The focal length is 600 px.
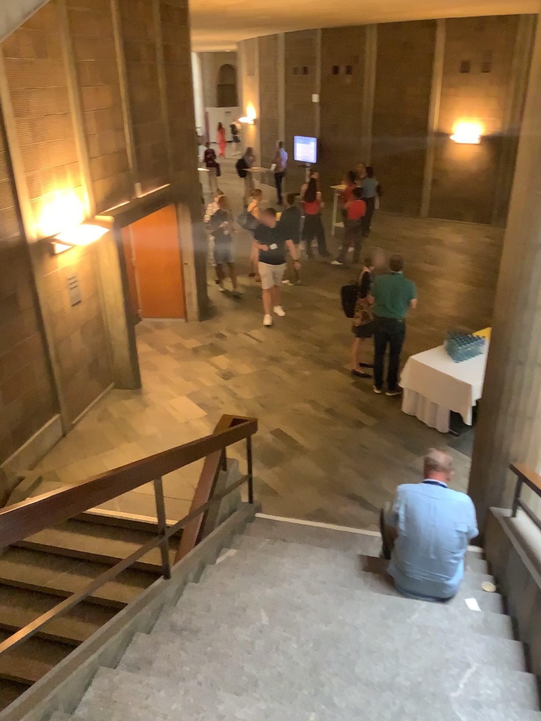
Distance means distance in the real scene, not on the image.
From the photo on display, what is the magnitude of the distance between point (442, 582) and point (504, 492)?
108 centimetres

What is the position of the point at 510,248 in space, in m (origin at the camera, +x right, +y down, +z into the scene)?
(1.69, -0.74, 4.21)

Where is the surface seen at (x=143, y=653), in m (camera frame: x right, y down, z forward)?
(-0.58, 1.38, 2.75)

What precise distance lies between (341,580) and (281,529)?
949 mm

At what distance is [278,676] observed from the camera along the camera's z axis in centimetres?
273

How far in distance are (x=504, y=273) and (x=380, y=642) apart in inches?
104

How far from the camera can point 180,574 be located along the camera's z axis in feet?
11.7

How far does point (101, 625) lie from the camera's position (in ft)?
8.99

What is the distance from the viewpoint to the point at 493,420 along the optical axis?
461cm

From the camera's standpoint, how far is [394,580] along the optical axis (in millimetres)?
3789

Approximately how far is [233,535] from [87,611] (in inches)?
71.8

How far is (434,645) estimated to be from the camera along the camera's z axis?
311 cm

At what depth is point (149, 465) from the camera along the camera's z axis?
9.55 ft

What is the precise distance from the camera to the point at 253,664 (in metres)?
2.81

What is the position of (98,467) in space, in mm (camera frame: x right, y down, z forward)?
(-724, 488, 2537)

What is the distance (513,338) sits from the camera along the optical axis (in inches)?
169

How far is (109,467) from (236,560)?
1785mm
